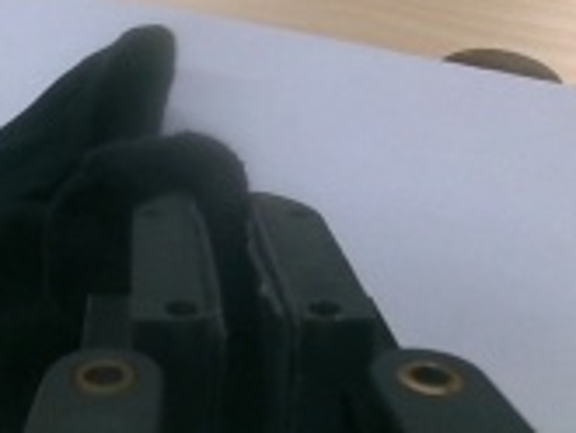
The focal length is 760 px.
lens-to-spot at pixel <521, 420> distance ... 6.8 cm.
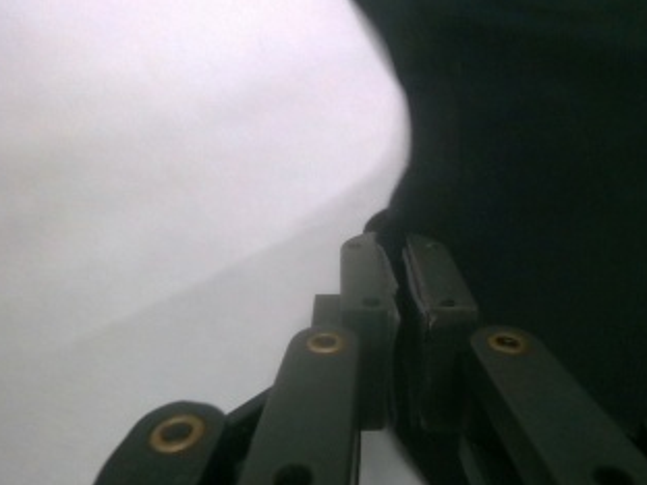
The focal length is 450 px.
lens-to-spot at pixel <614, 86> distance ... 16.7 cm.
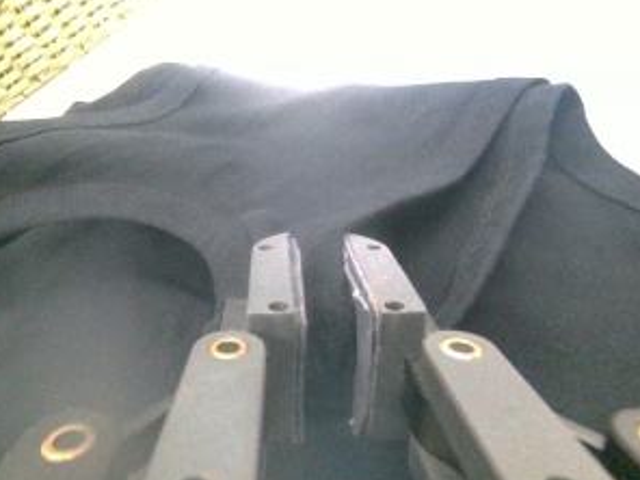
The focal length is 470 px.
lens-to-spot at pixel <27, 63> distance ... 36.3 cm.
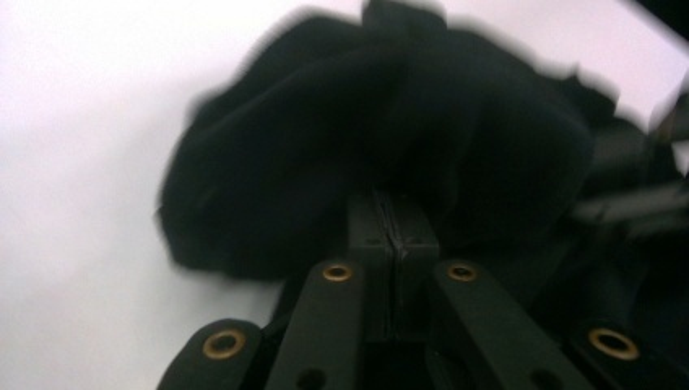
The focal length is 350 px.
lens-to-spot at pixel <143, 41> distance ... 17.8 cm.
